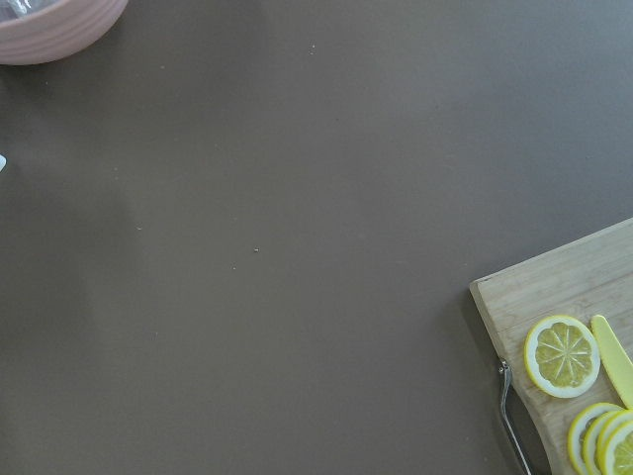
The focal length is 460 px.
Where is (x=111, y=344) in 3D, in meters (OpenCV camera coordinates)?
(-0.148, 0.075, 0.330)

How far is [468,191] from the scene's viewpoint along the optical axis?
0.378 m

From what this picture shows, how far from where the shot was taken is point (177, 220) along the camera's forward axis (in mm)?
353

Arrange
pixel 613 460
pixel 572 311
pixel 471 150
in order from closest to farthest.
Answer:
pixel 613 460 < pixel 572 311 < pixel 471 150

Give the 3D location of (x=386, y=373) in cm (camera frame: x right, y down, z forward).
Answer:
(5.1, 9.9, 34.1)

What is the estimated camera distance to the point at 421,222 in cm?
36.9

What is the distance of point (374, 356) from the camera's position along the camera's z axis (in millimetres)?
343

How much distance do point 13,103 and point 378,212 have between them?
0.992 ft

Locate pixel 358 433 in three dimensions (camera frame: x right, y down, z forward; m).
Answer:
(0.030, 0.139, 0.330)

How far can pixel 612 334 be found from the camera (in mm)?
341

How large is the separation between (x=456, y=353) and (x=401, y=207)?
0.396 feet

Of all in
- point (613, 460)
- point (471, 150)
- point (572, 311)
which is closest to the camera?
point (613, 460)

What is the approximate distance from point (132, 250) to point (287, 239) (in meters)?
0.117

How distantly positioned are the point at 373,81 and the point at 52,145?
26.4 centimetres

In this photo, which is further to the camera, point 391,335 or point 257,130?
point 257,130

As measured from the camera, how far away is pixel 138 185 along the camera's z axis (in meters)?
0.357

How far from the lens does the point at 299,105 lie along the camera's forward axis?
38.2cm

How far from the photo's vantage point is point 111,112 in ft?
1.207

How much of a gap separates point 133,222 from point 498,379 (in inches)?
11.87

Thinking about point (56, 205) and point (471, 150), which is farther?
point (471, 150)

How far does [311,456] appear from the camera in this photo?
12.78 inches

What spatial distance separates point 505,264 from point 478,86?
157mm
